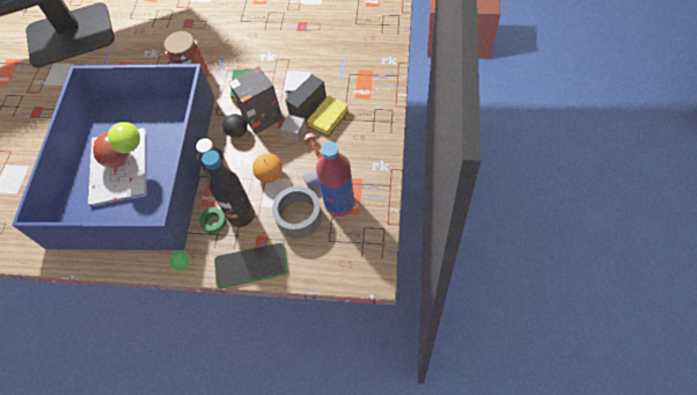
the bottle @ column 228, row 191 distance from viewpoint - 1.07m
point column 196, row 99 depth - 1.23m
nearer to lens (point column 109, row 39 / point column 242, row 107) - Point column 242, row 107
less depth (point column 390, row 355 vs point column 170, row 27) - Point column 170, row 27
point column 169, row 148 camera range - 1.30m
